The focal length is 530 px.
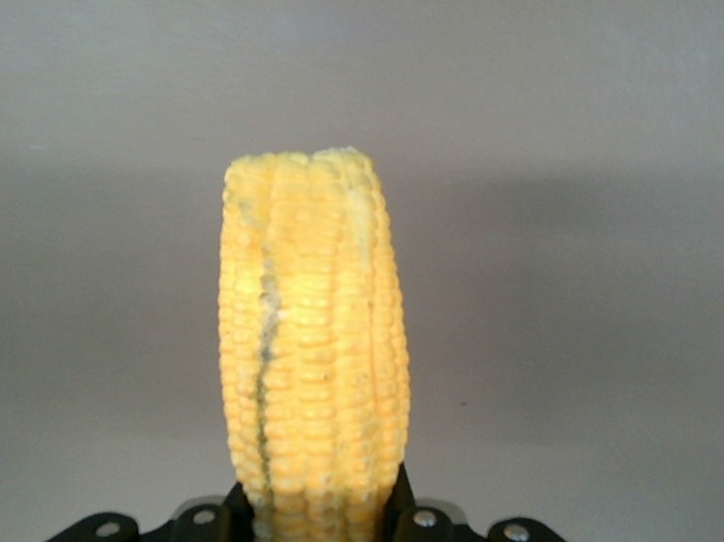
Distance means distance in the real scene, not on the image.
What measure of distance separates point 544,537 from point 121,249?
264mm

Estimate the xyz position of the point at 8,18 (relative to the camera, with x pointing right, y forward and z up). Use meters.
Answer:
(-0.172, 0.258, 0.123)

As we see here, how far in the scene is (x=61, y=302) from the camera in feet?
0.993

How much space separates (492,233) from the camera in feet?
0.960

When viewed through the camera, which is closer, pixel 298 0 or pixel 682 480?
pixel 298 0

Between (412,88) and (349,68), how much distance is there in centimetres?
3.4

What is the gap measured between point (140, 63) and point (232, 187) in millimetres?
189

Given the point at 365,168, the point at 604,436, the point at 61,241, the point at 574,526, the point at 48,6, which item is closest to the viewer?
the point at 365,168

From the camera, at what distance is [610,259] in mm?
298

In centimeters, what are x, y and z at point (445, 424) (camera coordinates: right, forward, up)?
(5.3, 33.0, -9.8)

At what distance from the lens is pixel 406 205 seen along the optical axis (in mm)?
287

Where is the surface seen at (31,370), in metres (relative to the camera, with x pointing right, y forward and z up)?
(-0.200, 0.316, -0.060)

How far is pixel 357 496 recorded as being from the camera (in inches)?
4.71

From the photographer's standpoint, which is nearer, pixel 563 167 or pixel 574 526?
pixel 563 167

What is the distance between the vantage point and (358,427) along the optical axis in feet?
0.388

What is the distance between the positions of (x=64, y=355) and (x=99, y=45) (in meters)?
0.177

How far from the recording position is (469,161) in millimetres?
281

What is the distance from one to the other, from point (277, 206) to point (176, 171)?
18.8cm

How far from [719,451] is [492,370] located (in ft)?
0.553

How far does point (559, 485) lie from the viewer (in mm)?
345

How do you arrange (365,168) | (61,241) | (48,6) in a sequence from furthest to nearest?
(61,241), (48,6), (365,168)

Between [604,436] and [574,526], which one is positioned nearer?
[604,436]

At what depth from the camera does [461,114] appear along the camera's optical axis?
273mm
